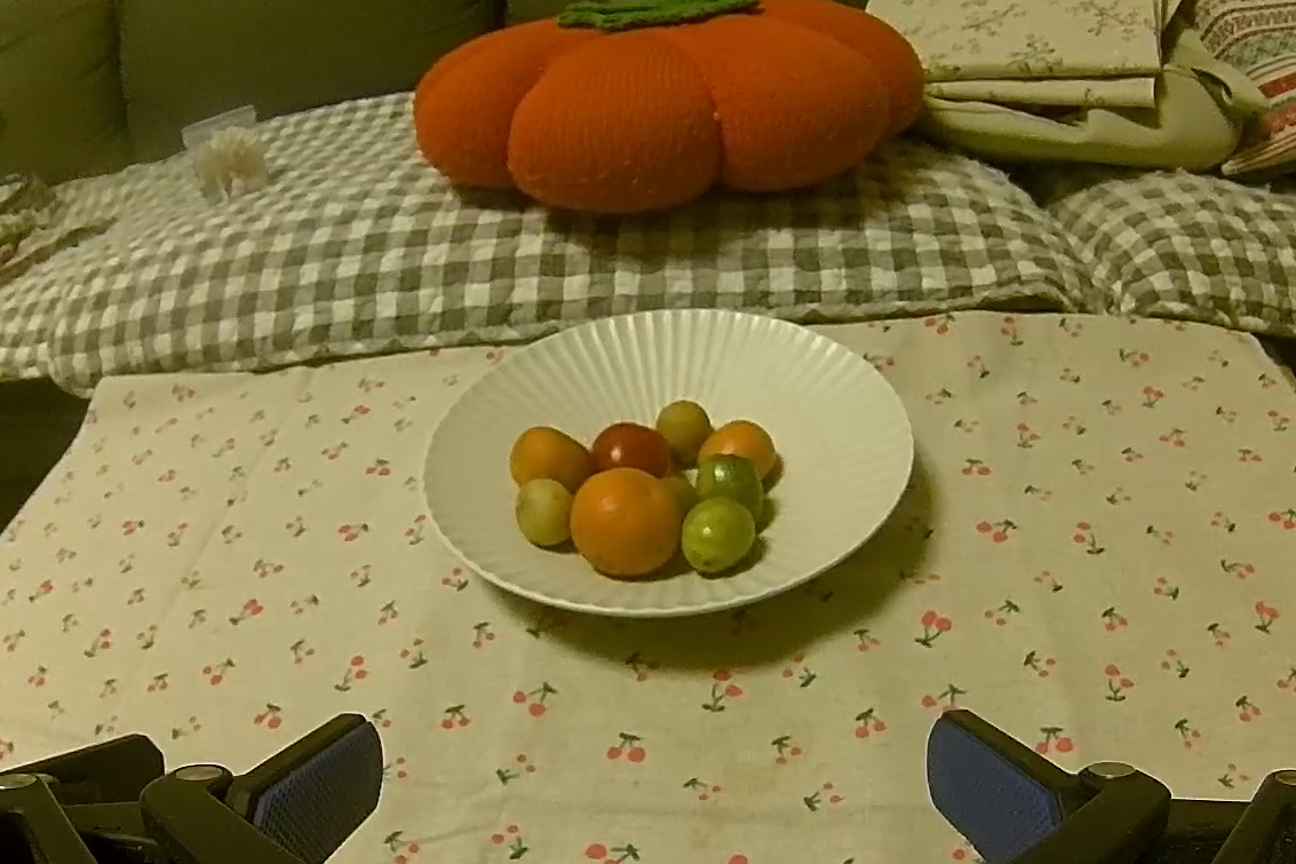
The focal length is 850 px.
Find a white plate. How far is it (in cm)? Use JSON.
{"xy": [805, 378], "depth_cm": 40.5}
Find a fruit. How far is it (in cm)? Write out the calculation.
Location: (645, 486)
Edge pixels: (569, 523), (681, 523)
Size in pixels = 681 - 569 = 112 px
Actual size ≈ 4.2 cm
Depth = focal length · actual size / size in pixels = 850 · 4.2 / 112 = 31.9 cm
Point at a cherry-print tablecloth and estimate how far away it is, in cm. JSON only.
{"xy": [1114, 595], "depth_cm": 31.7}
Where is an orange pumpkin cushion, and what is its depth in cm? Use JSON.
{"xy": [668, 97], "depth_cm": 45.1}
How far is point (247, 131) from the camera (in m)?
0.65
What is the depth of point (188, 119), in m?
0.93
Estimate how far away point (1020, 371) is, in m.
0.43
